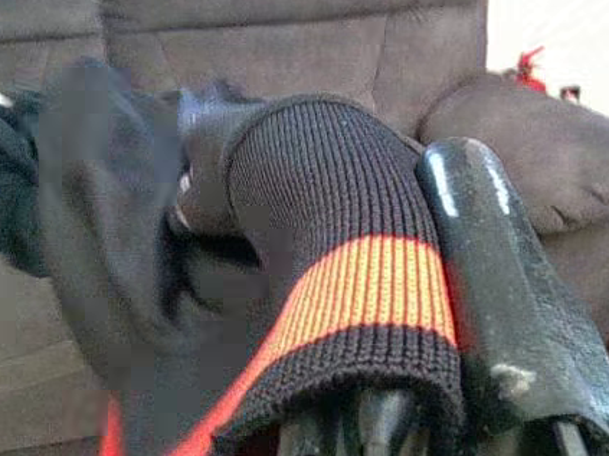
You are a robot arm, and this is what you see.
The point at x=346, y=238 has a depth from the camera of 0.067 m.
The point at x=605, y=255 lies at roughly 0.978 m from the camera.
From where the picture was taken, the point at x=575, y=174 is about 0.926 m away.
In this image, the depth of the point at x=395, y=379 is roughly 0.063 m.
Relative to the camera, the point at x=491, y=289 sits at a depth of 0.060 m.
